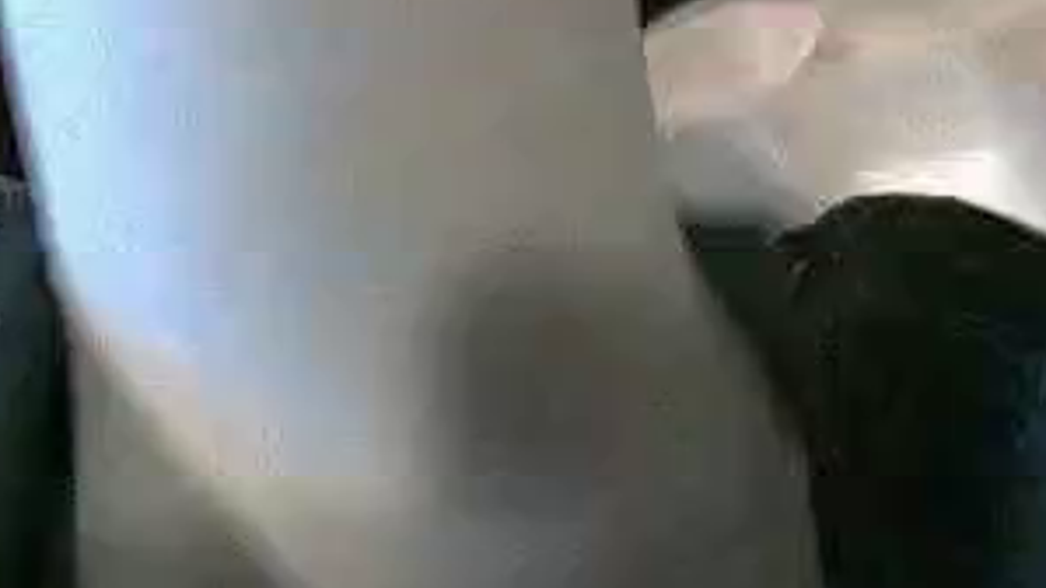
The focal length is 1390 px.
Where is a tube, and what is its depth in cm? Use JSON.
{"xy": [302, 1], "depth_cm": 7.6}
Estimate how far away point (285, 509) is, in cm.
7.9
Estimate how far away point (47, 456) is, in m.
0.082
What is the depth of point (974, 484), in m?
0.073
